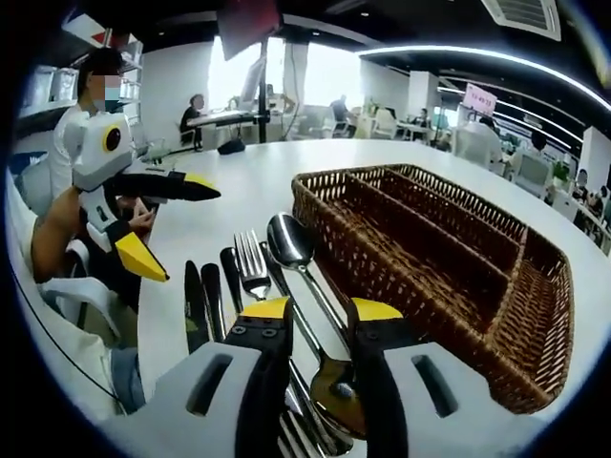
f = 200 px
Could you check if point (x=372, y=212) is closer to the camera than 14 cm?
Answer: Nope
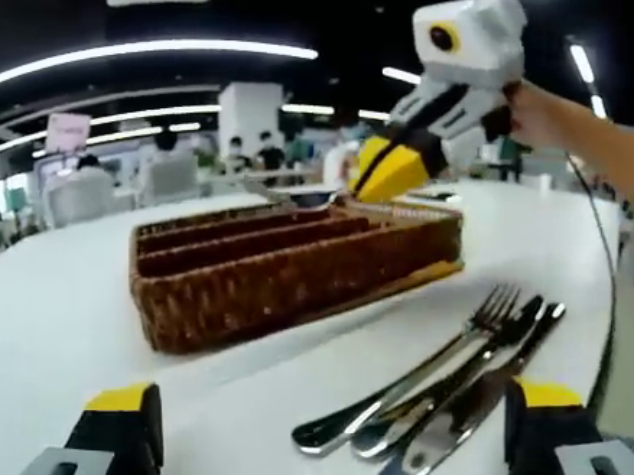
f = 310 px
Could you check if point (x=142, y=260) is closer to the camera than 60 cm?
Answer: Yep
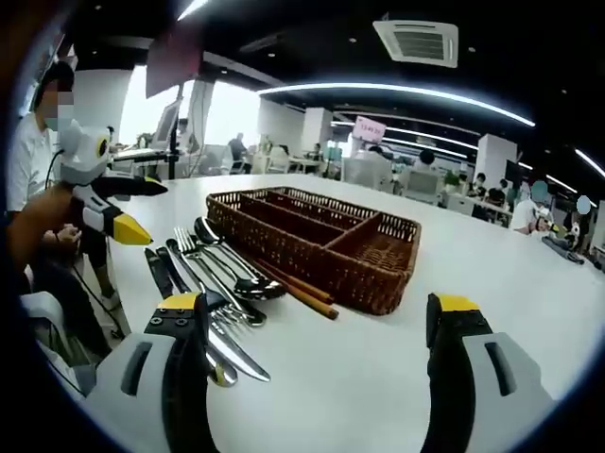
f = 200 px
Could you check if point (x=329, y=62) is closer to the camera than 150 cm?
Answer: Nope
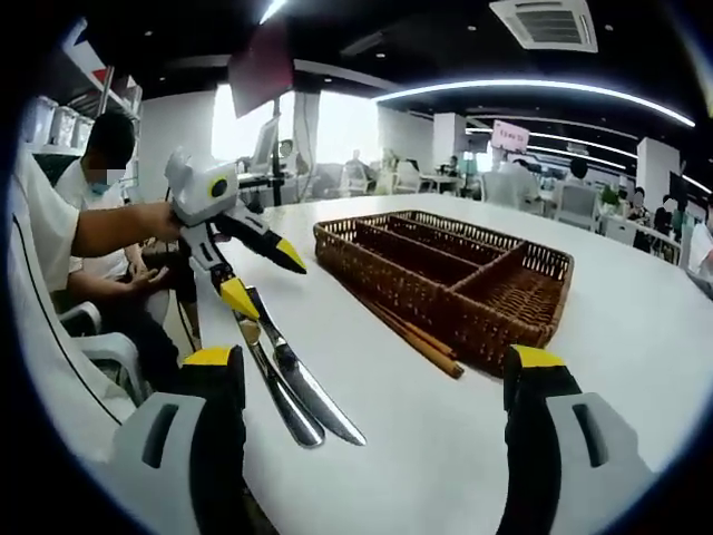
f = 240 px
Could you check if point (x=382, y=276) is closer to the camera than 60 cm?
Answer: Yep
